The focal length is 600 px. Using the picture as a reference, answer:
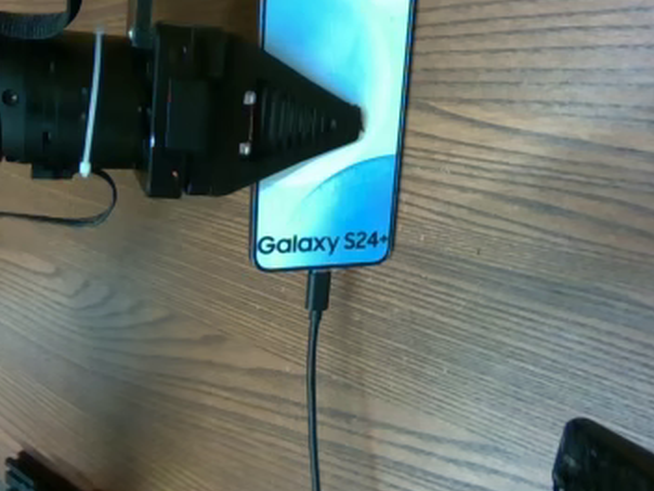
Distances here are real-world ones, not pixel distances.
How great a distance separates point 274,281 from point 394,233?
0.284 feet

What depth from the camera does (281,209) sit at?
29.2cm

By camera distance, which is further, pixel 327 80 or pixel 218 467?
pixel 218 467

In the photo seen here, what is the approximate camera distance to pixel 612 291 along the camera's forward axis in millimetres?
273

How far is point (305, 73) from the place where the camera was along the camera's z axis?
280 millimetres

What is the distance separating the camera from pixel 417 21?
0.292m

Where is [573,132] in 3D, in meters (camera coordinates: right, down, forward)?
(0.105, -0.049, 0.268)

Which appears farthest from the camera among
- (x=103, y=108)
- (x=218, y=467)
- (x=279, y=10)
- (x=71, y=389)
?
(x=71, y=389)

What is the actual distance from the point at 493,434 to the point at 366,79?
0.187m

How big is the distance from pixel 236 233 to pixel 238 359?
0.276ft

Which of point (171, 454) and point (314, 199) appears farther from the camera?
point (171, 454)

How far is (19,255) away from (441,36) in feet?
1.333

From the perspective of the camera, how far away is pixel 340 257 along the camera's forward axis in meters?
0.312

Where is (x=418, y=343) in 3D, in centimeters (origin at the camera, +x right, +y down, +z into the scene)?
(4.7, 5.1, 32.5)

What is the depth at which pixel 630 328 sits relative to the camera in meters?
0.272

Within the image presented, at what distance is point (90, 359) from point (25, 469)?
0.534 feet

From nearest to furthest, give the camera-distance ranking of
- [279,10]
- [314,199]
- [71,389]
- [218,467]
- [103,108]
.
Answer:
[103,108]
[279,10]
[314,199]
[218,467]
[71,389]

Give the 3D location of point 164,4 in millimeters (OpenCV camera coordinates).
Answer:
(-104, -154, 372)

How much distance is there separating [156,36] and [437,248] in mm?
170

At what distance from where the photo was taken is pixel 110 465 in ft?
1.607

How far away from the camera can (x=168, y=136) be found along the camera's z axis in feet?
0.738

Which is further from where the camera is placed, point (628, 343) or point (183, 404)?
point (183, 404)

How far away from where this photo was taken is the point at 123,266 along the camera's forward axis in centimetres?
43.7
